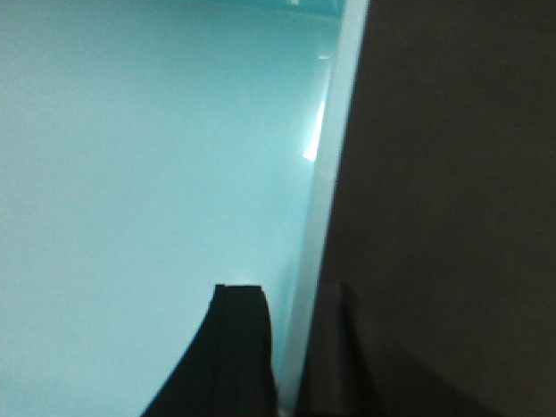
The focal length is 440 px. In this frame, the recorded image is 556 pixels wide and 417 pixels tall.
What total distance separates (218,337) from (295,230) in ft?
0.36

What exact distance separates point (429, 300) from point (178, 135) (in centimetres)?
33.4

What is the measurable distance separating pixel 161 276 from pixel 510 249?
1.244 feet

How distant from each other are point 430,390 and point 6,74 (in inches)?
8.95

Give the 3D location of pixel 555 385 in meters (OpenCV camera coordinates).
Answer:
(0.244, 0.156, 0.394)

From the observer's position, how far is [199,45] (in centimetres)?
19.5

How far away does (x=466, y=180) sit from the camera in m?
0.48

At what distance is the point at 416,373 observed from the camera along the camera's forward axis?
0.257 feet

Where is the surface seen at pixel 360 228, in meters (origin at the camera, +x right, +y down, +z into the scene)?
(0.087, 0.021, 0.464)

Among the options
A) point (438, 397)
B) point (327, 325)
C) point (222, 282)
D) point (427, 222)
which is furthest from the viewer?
point (427, 222)

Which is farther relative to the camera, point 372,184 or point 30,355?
point 372,184

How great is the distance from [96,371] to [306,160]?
0.13 meters

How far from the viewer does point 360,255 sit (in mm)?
456

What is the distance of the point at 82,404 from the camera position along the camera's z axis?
0.649 feet

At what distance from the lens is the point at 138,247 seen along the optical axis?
19.6cm

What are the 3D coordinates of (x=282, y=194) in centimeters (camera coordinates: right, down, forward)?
(0.2, -0.6, 19.2)

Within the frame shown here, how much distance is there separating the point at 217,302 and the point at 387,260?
0.38m

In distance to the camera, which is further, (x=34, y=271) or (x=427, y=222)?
(x=427, y=222)

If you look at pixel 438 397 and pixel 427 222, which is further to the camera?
pixel 427 222

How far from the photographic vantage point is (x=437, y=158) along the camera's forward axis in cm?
49.5

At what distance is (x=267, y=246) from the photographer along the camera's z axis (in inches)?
7.66

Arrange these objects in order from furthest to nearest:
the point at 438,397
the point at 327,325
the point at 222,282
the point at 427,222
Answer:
the point at 427,222 > the point at 222,282 > the point at 327,325 > the point at 438,397

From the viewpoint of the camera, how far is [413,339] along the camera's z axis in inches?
16.91
